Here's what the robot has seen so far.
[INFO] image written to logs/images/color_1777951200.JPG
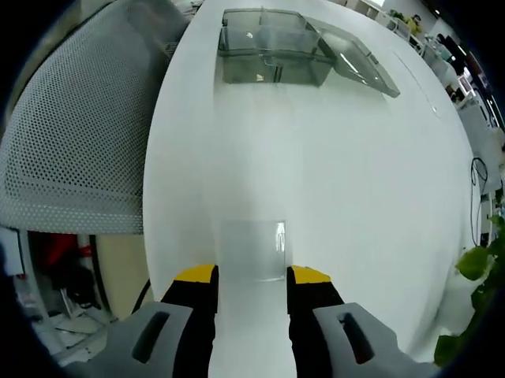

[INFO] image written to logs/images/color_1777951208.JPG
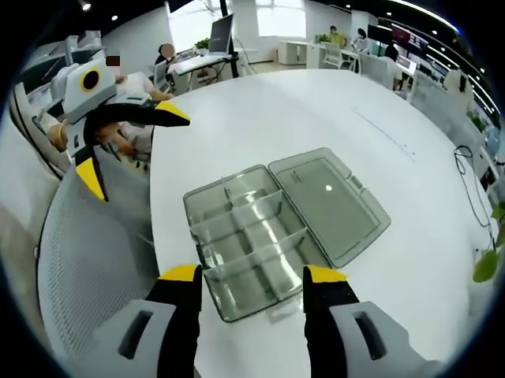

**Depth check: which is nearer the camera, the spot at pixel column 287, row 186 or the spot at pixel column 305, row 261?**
spot at pixel column 305, row 261

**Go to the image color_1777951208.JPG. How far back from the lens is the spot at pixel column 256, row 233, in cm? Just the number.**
21.5

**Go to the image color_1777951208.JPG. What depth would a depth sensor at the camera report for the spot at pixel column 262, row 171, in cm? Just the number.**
22.4

